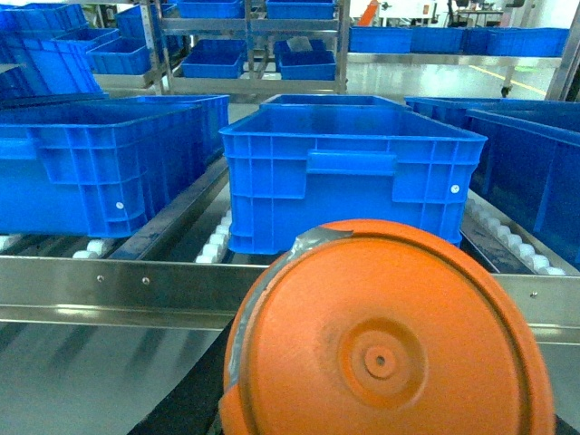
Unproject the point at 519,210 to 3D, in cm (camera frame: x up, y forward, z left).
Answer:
(2.6, 60.8, -37.4)

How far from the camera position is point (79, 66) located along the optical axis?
1.158 metres

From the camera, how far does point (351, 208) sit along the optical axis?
452 millimetres

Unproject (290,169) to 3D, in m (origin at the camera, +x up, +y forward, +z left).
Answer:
(0.068, 0.434, 0.007)

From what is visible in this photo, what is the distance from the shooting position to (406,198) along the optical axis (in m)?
0.445

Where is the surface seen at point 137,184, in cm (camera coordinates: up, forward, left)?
(6.1, 53.3, 23.4)

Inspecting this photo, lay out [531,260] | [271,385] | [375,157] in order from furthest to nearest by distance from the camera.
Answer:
1. [531,260]
2. [375,157]
3. [271,385]

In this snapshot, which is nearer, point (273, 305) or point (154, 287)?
point (273, 305)

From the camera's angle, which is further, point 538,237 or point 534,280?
point 538,237

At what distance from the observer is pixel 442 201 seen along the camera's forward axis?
0.445 metres

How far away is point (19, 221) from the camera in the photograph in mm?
525

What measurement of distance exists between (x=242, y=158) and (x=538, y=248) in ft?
1.559

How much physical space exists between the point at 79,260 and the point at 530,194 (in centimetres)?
65.1

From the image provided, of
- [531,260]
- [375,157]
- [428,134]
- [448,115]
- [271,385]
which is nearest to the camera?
[271,385]

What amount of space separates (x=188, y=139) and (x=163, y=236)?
318 millimetres

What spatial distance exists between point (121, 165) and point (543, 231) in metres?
0.616

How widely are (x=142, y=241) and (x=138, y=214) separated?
0.231ft

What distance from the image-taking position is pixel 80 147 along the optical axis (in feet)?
1.541

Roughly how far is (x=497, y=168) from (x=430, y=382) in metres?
0.712

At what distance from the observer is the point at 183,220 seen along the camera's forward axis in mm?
588

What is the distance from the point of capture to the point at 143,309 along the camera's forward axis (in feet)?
1.529

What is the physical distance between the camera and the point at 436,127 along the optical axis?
563 mm

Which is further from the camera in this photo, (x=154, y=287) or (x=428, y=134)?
(x=428, y=134)
